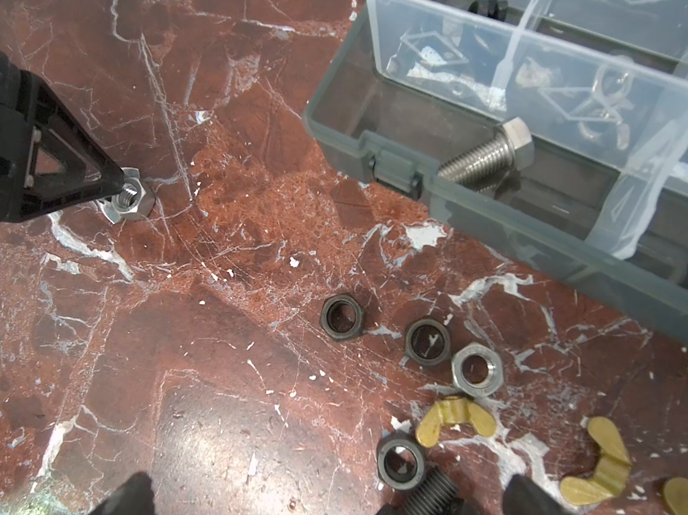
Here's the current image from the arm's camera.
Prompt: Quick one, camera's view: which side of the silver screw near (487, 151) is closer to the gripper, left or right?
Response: left

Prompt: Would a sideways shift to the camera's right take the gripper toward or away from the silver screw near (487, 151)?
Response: toward

